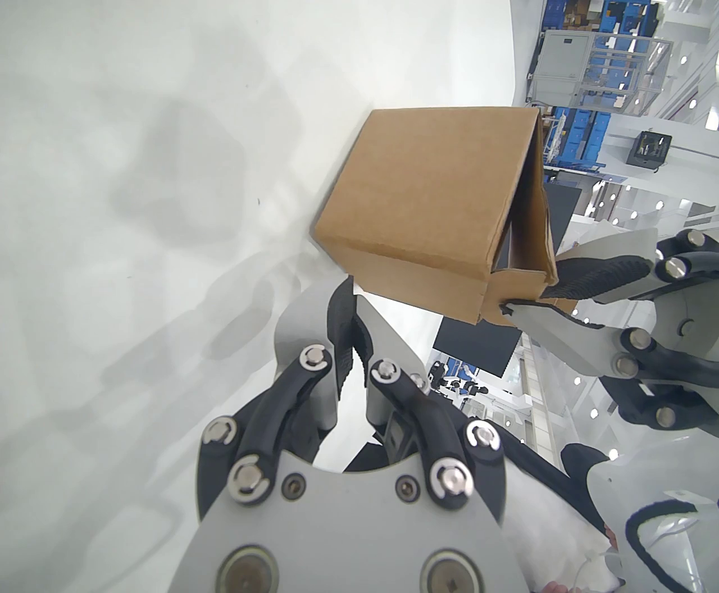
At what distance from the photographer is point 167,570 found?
121mm

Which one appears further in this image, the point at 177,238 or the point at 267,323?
the point at 267,323

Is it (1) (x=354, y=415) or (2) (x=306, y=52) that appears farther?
(1) (x=354, y=415)

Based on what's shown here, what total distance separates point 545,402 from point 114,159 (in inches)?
290.15

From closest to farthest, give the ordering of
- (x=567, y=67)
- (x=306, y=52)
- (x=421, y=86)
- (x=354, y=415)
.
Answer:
(x=306, y=52), (x=421, y=86), (x=354, y=415), (x=567, y=67)

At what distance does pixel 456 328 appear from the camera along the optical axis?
113.1 cm

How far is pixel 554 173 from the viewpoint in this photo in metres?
5.520

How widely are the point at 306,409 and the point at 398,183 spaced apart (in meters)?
0.100

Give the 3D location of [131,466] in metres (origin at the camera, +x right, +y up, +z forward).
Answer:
(-0.080, -0.061, 0.092)

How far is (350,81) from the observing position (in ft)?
0.415

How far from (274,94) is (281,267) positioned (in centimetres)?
6.8

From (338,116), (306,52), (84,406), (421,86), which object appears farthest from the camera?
(421,86)

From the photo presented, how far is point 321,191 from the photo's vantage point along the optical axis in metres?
0.133

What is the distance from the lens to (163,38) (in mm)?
63

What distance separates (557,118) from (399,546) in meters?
7.649

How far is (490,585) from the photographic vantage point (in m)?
0.043

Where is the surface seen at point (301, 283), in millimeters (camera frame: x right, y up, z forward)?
(-26, 9, 141)

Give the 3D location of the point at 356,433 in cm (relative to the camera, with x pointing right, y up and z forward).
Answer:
(0.7, -16.6, 33.1)

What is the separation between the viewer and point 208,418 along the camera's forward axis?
0.382 ft

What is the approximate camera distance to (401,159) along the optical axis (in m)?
0.123

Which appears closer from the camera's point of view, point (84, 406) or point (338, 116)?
point (84, 406)

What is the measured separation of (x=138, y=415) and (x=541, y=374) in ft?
24.588
